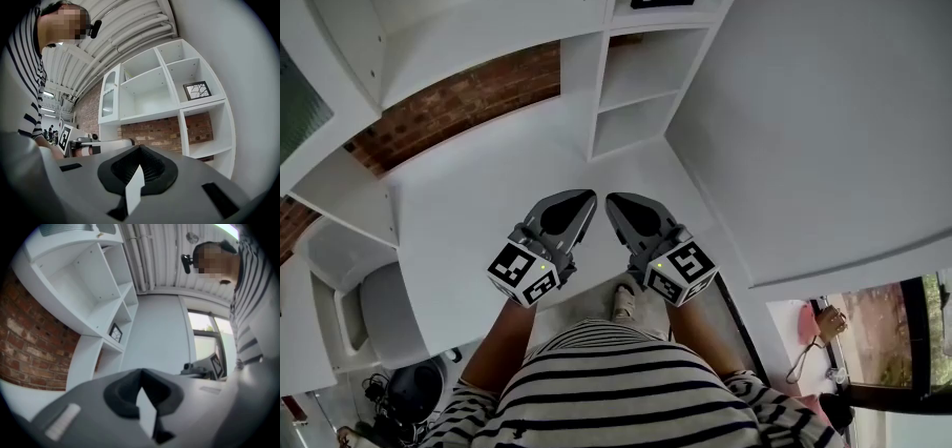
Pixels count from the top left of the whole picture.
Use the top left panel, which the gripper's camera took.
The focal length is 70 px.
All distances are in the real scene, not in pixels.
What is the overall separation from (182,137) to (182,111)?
0.16m

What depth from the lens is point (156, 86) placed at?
637 millimetres

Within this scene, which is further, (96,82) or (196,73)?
(96,82)

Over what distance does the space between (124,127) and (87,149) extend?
77.4 cm

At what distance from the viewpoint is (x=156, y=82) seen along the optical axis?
57.2 cm

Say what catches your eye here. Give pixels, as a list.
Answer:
- ribbed glass door [109, 94]

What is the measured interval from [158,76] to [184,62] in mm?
229

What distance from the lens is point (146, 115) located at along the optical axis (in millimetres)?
389

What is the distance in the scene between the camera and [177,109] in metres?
0.33

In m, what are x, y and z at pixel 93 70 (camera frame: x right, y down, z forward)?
(-1.354, -1.218, 1.511)

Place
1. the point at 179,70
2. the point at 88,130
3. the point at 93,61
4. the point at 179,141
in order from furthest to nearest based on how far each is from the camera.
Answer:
1. the point at 88,130
2. the point at 93,61
3. the point at 179,141
4. the point at 179,70

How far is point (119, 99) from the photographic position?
0.54 meters

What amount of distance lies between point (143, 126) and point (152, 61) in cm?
74.9

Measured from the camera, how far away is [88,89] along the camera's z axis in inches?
75.22

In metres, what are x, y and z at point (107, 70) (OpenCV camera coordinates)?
(-0.807, -1.029, 1.400)

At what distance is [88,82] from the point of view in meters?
1.64

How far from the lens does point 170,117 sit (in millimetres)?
608

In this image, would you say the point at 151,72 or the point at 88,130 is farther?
the point at 88,130
